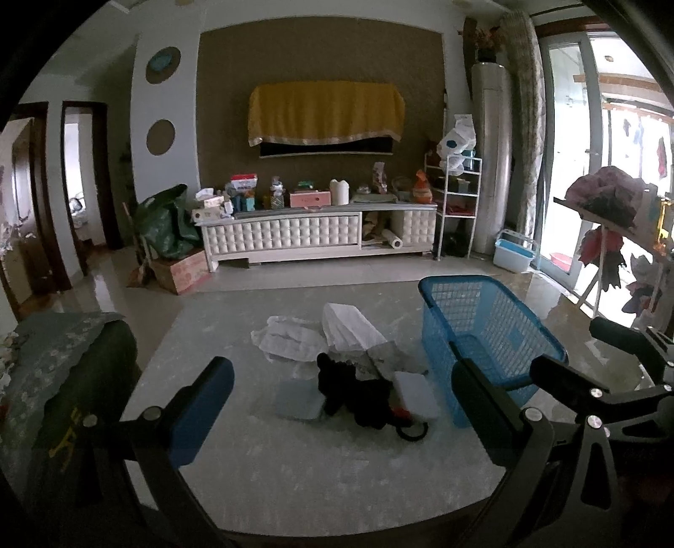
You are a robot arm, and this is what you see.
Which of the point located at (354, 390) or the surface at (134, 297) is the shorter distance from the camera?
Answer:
The point located at (354, 390) sits closer.
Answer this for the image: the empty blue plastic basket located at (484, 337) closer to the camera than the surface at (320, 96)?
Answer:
yep
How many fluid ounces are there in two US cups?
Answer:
16 fluid ounces
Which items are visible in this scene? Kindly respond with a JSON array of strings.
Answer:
["plastic laundry basket", "pile of fabric items", "low cabinet", "cloth-covered wall panel", "metal shelf rack", "cardboard box", "curtain", "glass door", "gripper arms"]
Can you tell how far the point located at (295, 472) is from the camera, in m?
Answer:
The point located at (295, 472) sits about 0.26 m away.
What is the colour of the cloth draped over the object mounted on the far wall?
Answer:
Mustard yellow
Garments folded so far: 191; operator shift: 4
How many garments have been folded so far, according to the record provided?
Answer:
The record states that 191 garments have been folded so far.
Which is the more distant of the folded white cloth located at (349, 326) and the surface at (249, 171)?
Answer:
The surface at (249, 171) is the more distant one.
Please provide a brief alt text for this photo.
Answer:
A laundry basket and a small pile of fabric items rest in front of a gripper in a living room.
